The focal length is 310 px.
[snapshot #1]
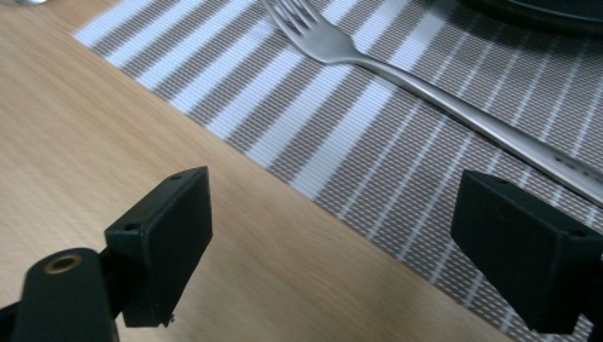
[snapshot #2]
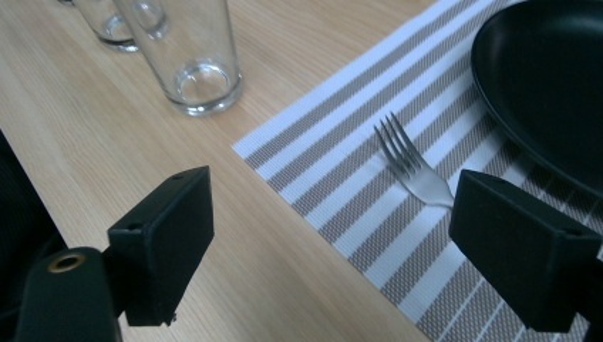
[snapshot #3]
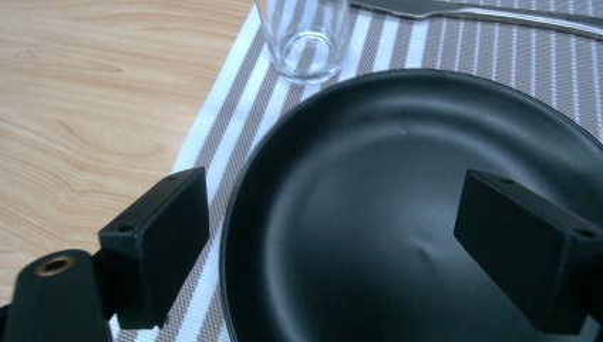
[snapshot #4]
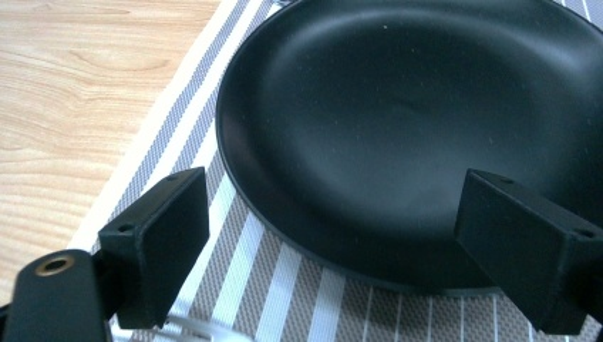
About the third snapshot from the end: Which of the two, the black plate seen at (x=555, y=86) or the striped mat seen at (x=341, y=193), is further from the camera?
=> the black plate
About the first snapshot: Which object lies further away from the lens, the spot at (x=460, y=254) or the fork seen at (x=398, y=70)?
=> the fork seen at (x=398, y=70)
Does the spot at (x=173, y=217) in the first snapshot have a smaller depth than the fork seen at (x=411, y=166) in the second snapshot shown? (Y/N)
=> Y
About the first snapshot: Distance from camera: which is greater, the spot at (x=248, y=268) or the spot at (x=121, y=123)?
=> the spot at (x=121, y=123)
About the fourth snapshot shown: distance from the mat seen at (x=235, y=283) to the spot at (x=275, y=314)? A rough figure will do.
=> about 1 inch
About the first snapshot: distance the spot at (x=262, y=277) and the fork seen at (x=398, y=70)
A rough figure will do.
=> about 4 inches
